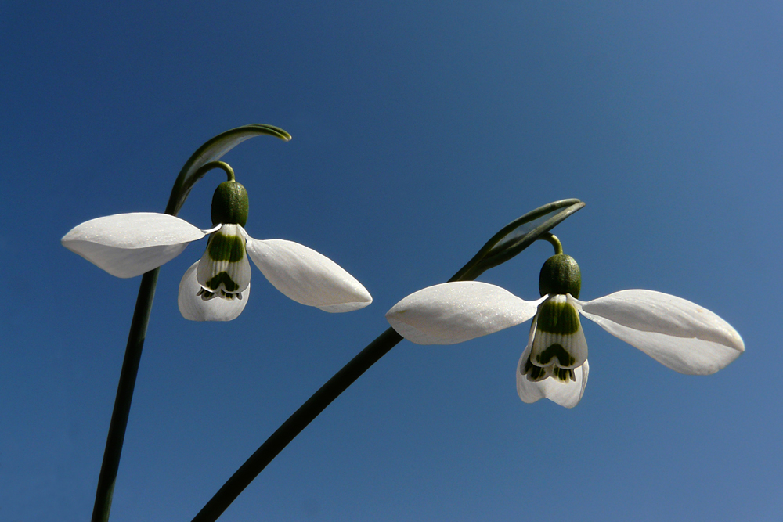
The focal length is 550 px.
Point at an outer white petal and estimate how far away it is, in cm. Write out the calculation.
Pixel: (668, 330)
Edges: (582, 304), (738, 354)
Apparent size = √((738 − 582)² + (354 − 304)²) = 164 px
True size ≈ 2.1 cm
Distance from the camera = focal length × true size ÷ apparent size = 550 × 2.1 ÷ 164 = 7.0 cm
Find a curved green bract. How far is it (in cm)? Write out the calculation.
Pixel: (517, 236)
Edges: (449, 280), (575, 199)
Apparent size = √((575 − 449)² + (280 − 199)²) = 150 px
True size ≈ 2.5 cm
Distance from the camera = focal length × true size ÷ apparent size = 550 × 2.5 ÷ 150 = 9.2 cm
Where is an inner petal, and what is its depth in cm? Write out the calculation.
Pixel: (224, 264)
Edges: (218, 296), (232, 224)
Apparent size = √((232 − 218)² + (296 − 224)²) = 73 px
True size ≈ 1.2 cm
Distance from the camera = focal length × true size ÷ apparent size = 550 × 1.2 ÷ 73 = 9.0 cm
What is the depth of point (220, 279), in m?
0.089
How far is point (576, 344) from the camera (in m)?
0.079
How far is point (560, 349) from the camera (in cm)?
7.9
